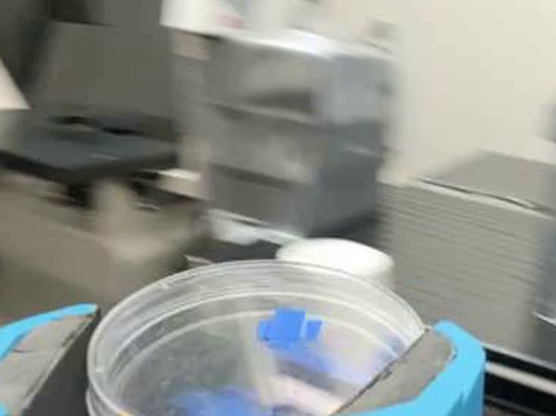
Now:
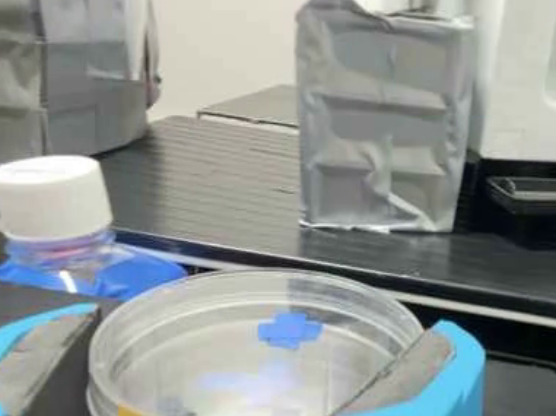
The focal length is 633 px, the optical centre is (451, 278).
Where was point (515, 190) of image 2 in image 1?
out of view
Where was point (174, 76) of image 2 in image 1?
hidden
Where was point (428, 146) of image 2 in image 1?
out of view
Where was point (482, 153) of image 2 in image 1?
out of view
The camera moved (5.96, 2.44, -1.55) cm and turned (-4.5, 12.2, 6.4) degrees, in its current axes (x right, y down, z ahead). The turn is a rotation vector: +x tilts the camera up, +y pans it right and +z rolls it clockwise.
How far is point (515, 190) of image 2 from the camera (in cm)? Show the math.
Same point in image 1: out of view, so can't triangulate
Depth ≈ 35.9 cm
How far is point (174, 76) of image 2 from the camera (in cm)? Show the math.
Same point in image 1: hidden, so can't triangulate
Depth ≈ 110.0 cm
